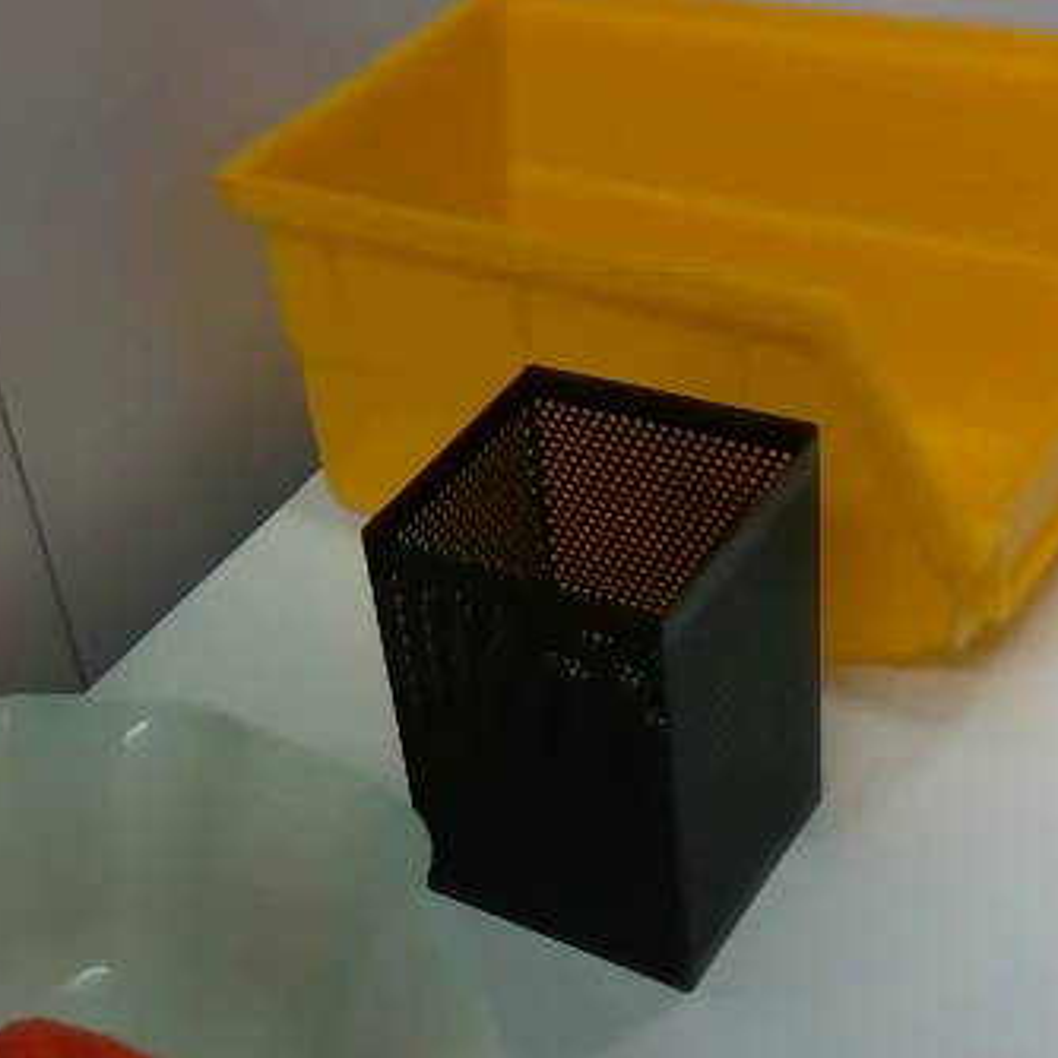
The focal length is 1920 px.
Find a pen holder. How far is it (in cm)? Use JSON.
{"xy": [654, 502], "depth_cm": 43.7}
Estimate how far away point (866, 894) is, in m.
0.441
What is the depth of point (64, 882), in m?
0.455
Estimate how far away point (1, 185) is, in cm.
51.6
